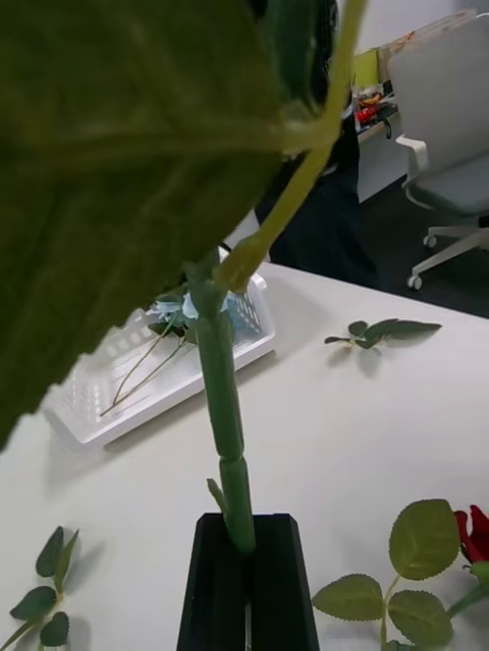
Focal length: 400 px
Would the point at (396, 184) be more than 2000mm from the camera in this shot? yes
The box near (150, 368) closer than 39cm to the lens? no
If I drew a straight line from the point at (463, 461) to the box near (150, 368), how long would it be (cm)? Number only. 51
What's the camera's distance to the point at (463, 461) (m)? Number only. 0.38
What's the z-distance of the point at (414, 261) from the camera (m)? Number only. 2.04
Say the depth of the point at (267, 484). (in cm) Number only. 44
